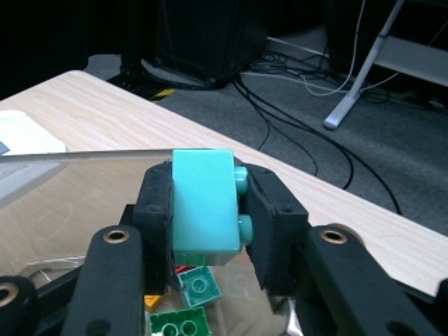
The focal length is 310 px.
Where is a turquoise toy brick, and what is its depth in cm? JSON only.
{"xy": [199, 291], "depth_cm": 26.5}
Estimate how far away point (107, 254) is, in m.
0.063
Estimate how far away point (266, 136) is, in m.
1.540
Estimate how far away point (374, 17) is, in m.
1.659
